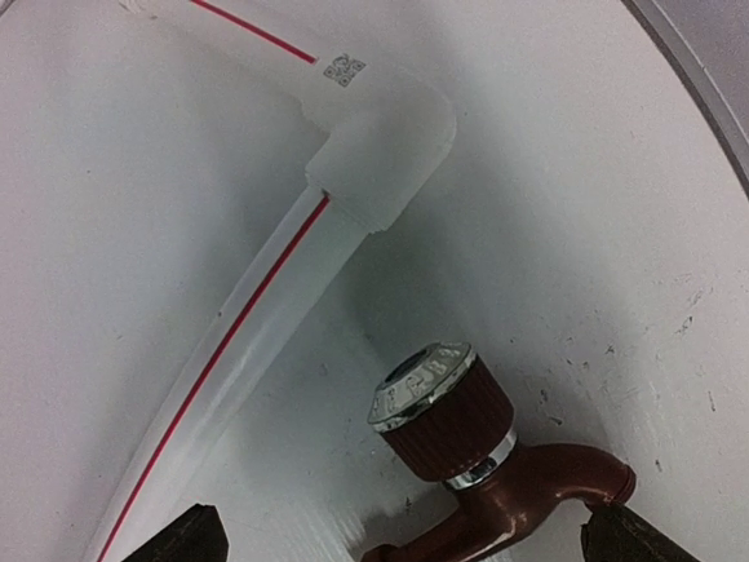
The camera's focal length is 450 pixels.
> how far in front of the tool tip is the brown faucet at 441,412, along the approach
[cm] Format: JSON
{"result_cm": 3}
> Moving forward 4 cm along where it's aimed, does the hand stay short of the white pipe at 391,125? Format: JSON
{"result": true}
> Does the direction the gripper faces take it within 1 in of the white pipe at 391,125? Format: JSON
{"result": false}
